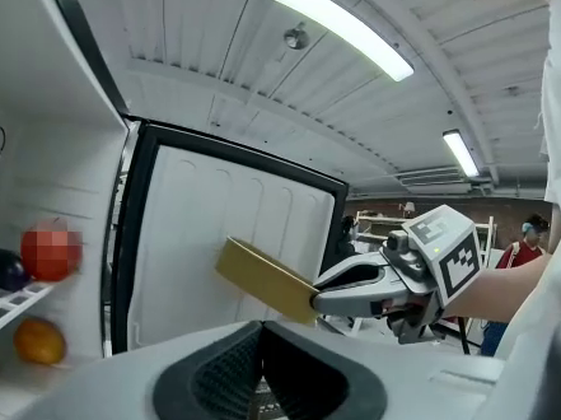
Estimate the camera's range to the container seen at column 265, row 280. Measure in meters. 0.218 meters.
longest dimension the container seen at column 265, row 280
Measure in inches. 4.9 inches.
